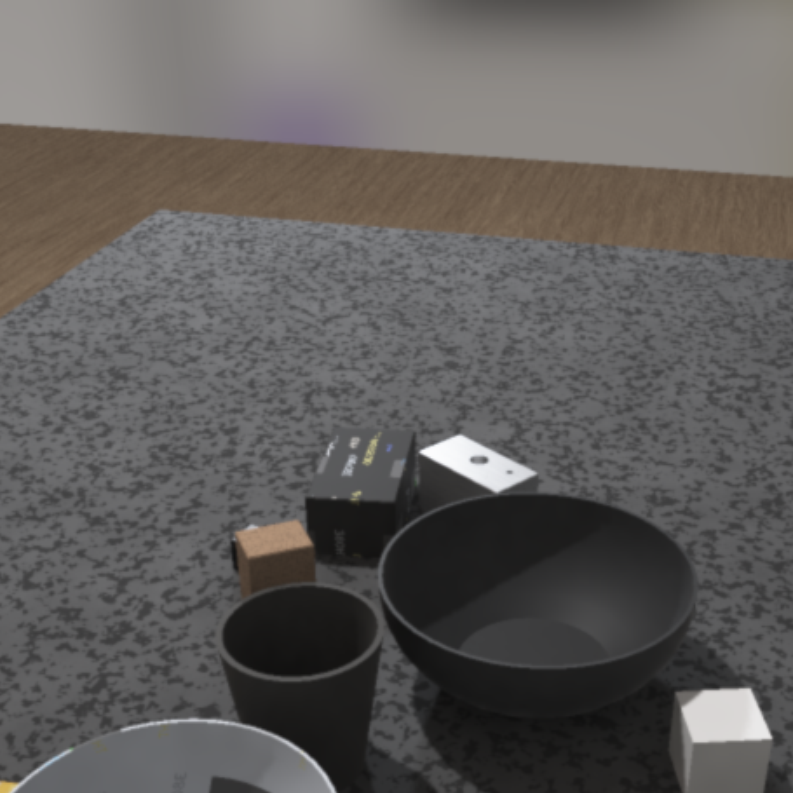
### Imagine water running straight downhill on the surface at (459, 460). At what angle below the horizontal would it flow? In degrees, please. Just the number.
1

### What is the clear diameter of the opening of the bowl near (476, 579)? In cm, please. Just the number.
16.0

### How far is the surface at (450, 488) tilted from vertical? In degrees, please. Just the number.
0

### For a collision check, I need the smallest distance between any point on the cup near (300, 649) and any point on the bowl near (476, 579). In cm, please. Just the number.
1.6

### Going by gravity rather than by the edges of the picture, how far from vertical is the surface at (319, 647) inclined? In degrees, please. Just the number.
9

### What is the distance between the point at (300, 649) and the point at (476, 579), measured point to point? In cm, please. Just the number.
13.4

